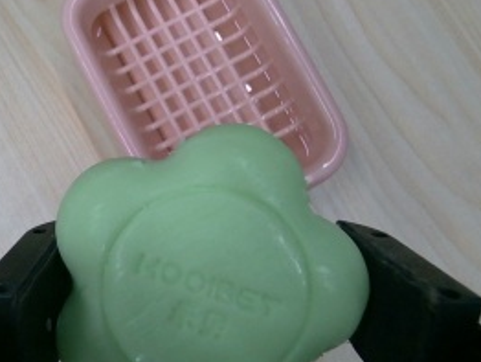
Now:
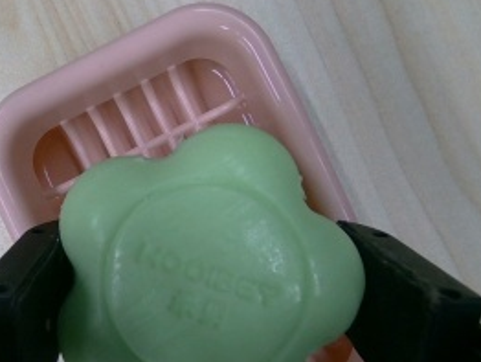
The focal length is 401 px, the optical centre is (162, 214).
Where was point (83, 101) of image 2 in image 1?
out of view
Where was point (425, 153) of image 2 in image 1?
[355, 37]
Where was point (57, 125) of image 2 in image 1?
[107, 9]
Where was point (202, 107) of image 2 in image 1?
[201, 0]
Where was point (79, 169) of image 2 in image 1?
[120, 44]
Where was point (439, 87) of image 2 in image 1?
out of view
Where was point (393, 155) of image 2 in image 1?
[334, 39]
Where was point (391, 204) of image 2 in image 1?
[336, 73]
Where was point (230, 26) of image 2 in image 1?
out of view
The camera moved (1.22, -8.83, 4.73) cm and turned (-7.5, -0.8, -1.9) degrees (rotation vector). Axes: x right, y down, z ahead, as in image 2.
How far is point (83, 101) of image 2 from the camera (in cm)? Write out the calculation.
In image 1: out of view, so can't triangulate
Estimated depth ≈ 11.1 cm
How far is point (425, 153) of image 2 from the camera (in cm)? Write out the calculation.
In image 1: (355, 37)
Lens distortion: small
Corrected for the turn = (355, 37) rotated by (7.5, 0.8, 1.9) degrees = (383, -24)
Disparity in y = -24 − 153 = -177 px
Pixels from centre = -24 − 214 = -238 px
Depth = (focal length × move down − pixels from centre × move ahead) ÷ disparity = (401 × (-8.83) − (-238) × 4.73) ÷ (-177) = (-3540.83 − (-1125.74)) ÷ (-177) = -2415.09 ÷ (-177) = 13.6 cm
